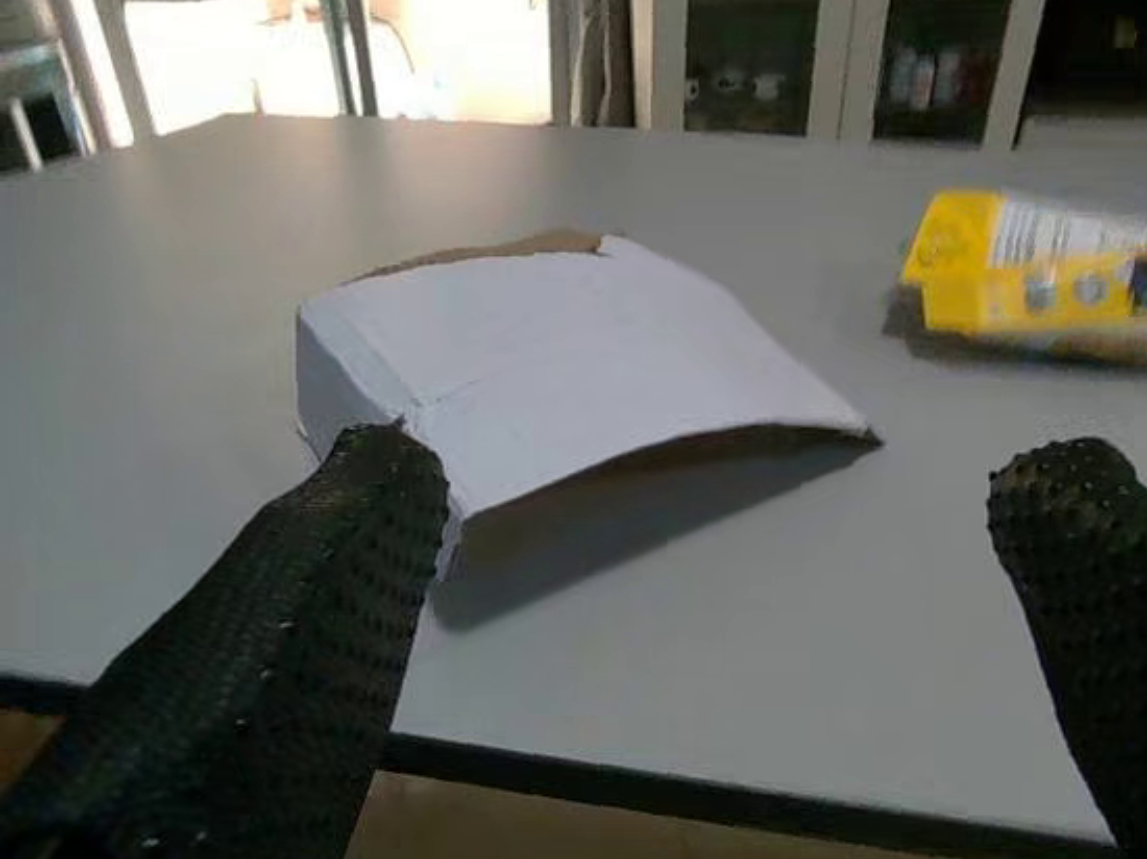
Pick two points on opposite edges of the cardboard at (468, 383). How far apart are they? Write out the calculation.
Physical span ~ 16.4 cm
Edges: (299, 416), (757, 327)
Apparent span = sqrt((757 - 299)**2 + (416 - 327)**2) = 467 px
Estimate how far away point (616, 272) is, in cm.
31.2
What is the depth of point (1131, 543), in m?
0.076
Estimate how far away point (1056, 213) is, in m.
0.416
